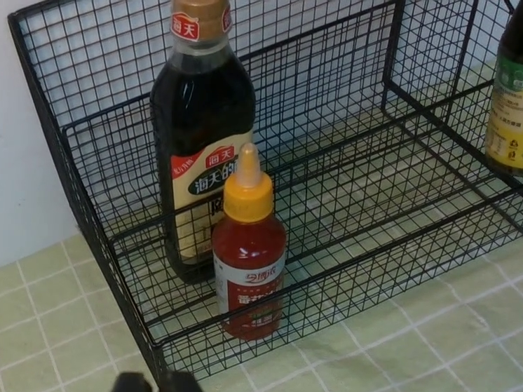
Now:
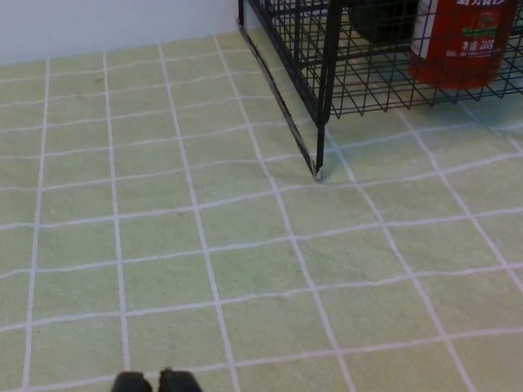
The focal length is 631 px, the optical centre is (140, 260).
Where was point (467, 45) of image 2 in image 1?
[255, 321]
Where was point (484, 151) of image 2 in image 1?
[285, 362]
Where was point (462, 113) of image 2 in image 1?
hidden
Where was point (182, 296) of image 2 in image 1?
out of view
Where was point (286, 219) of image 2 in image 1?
out of view
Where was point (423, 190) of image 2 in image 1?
out of view
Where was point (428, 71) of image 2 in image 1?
[233, 331]
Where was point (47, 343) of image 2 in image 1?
out of view
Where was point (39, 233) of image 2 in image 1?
out of view
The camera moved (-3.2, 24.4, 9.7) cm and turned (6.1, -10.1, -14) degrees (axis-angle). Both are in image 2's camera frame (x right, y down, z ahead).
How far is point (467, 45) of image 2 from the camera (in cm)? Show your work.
Same point in image 1: (255, 321)
Lens distortion: small
Without the rotation = (255, 321) rotated by (-6.1, 10.1, 14) degrees = (349, 436)
Shift in y = 436 − 45 = 391 px
Pixels from centre = 436 − 260 = 176 px
Depth = (focal length × move down − pixels from centre × move ahead) / shift = (631 × 24.4 − 176 × 9.7) / 391 = (15396.4 − 1707.2) / 391 = 13689.2 / 391 = 35.0 cm
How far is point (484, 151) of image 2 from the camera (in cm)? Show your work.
Same point in image 1: (285, 362)
Lens distortion: small
Without the rotation = (285, 362) rotated by (-6.1, 10.1, 14) degrees = (372, 489)
Shift in y = 489 − 151 = 338 px
Pixels from centre = 489 − 260 = 229 px
Depth = (focal length × move down − pixels from centre × move ahead) / shift = (631 × 24.4 − 229 × 9.7) / 338 = (15396.4 − 2221.3) / 338 = 13175.1 / 338 = 39.0 cm
